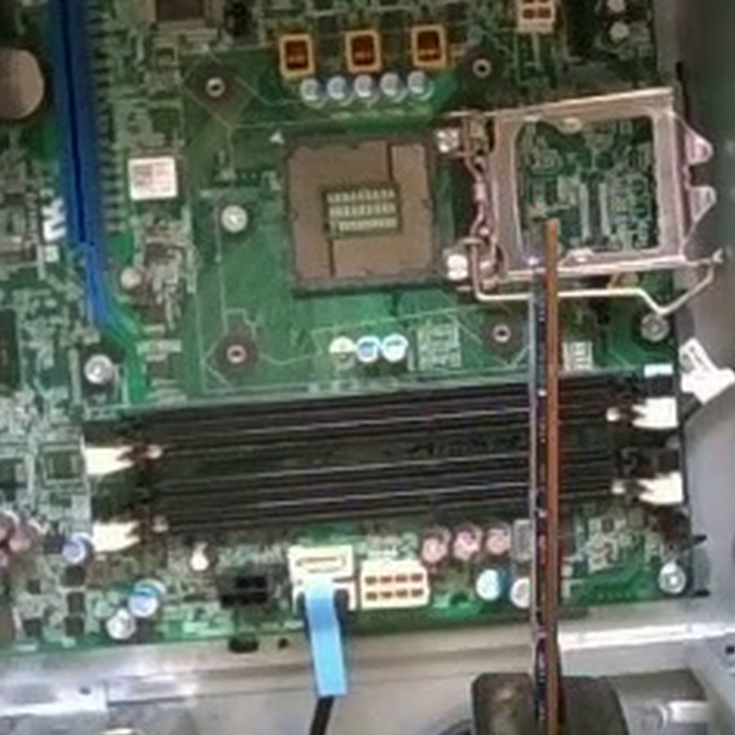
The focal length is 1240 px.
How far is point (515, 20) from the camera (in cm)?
34.4
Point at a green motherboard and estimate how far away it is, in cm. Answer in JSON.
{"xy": [219, 42], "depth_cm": 34.3}
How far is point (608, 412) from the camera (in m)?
0.345
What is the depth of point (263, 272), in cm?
34.6
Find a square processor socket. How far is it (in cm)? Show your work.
Location: (356, 194)
Opposite edges: (291, 218), (434, 207)
Size in the image = √((434 - 291)² + (218 - 207)²) = 143 px
Real size ≈ 4.0 cm
Depth = focal length × real size / size in the image = 1240 × 4.0 / 143 = 34.7 cm
